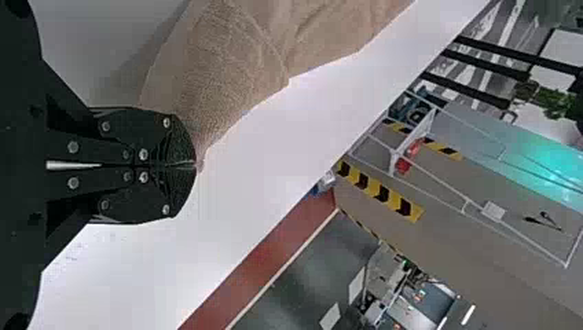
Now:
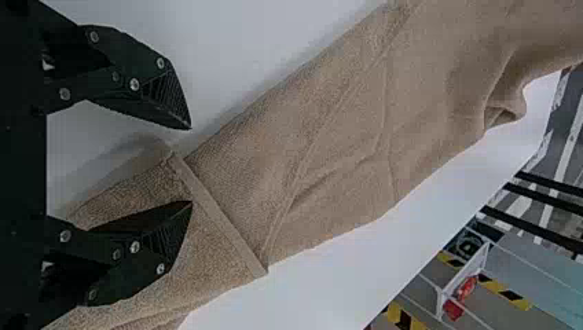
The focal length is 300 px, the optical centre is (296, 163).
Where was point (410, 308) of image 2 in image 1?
[367, 170]
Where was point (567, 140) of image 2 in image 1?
[511, 13]
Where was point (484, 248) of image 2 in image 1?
[431, 114]
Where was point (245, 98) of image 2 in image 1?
out of view
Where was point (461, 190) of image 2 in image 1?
[429, 31]
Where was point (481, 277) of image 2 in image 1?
[426, 139]
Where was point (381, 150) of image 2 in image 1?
out of view
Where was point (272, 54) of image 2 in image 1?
out of view
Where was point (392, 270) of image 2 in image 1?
[373, 98]
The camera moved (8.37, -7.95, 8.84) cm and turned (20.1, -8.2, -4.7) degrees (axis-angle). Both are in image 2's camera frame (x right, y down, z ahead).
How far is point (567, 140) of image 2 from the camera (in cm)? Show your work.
Match in image 1: (511, 13)
Lens distortion: small
Without the rotation = (511, 13) rotated by (-20.1, 8.2, 4.7) degrees = (565, 139)
Disparity in x = 565 - 567 = -2 px, too small to triangulate
Depth ≈ 415.2 cm
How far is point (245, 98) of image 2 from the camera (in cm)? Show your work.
Match in image 1: out of view, so can't triangulate
Depth ≈ 24.1 cm
